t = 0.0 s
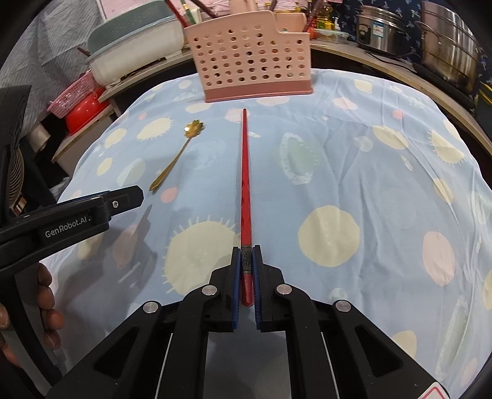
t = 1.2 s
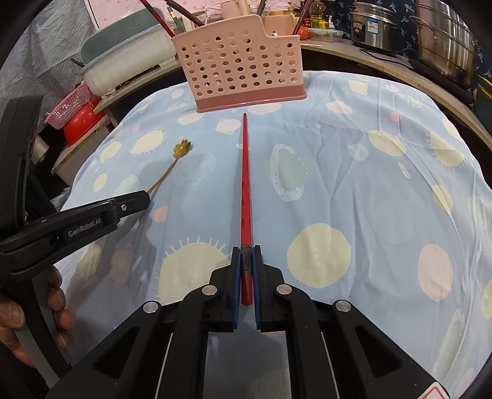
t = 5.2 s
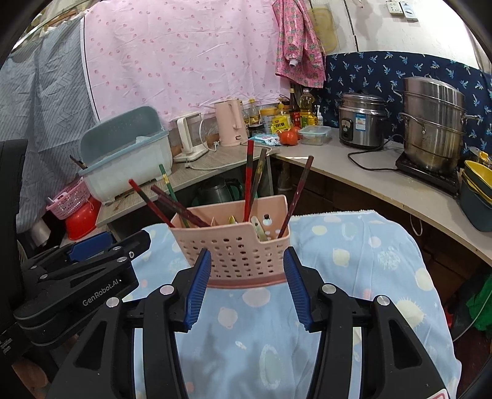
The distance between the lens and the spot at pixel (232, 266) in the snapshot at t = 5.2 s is 30.8cm.
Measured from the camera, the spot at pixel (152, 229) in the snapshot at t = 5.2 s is 52.2cm away.
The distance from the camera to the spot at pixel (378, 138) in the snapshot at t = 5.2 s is 69.8cm.
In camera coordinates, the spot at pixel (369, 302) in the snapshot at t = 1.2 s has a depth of 9.7cm.
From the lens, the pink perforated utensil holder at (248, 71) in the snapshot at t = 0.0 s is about 23.9cm away.
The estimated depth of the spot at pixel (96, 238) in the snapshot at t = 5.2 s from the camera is 15.0cm.
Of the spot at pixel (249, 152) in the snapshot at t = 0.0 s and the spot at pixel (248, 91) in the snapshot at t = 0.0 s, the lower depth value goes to the spot at pixel (249, 152) in the snapshot at t = 0.0 s.
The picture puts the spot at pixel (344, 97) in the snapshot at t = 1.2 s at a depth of 23.9cm.
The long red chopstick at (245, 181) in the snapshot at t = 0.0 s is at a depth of 16.5cm.
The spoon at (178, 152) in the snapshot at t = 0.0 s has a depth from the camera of 21.3cm.
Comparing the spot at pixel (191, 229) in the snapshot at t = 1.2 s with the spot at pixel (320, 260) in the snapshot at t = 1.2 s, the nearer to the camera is the spot at pixel (320, 260) in the snapshot at t = 1.2 s.
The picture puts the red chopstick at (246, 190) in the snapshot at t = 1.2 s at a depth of 16.0cm.
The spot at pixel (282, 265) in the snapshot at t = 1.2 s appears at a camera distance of 12.8cm.
